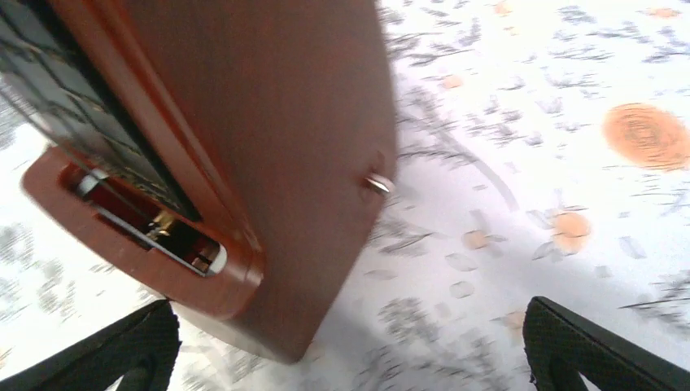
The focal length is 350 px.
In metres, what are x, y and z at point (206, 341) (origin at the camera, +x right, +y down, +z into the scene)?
(-0.056, 0.057, 0.139)

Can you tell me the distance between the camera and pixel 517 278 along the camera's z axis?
0.142 meters

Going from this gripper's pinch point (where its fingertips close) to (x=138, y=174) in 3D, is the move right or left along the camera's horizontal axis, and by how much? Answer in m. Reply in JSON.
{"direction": "left", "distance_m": 0.050}

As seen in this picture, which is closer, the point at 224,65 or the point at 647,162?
the point at 224,65

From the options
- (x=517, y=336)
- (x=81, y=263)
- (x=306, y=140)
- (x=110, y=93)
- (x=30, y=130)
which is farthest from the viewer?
(x=30, y=130)

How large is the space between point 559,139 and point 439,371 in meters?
0.123

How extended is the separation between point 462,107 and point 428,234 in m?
0.073

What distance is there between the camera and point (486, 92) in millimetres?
184

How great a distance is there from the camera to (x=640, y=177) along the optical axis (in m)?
0.158

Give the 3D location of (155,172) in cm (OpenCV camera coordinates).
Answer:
(-4.0, -0.5, 7.2)

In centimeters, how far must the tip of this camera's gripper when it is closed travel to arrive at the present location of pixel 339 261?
4.1

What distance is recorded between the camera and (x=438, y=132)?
0.175 m

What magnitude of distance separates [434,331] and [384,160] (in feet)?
0.234

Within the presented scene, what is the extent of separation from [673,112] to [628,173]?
0.047m

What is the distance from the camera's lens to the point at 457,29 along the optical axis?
0.674 ft

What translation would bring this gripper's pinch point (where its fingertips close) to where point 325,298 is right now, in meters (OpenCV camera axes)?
(-0.010, 0.004, 0.039)

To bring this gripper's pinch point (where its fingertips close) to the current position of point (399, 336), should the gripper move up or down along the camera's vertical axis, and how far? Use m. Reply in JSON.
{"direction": "down", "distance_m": 0.020}

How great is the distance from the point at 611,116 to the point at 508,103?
50 millimetres

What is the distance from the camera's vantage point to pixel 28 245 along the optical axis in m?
0.161

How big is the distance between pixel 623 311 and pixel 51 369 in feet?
0.579

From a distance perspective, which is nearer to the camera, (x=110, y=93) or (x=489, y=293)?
(x=110, y=93)

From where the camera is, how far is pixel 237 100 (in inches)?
2.73

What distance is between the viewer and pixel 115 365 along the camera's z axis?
0.072 metres

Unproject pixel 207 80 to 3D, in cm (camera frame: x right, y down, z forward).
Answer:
(-2.5, -2.1, 6.2)

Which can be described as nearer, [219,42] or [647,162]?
[219,42]

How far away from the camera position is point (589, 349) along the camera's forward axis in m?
0.070

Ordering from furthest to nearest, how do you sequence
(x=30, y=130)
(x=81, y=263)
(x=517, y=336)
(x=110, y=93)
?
(x=30, y=130) → (x=81, y=263) → (x=517, y=336) → (x=110, y=93)
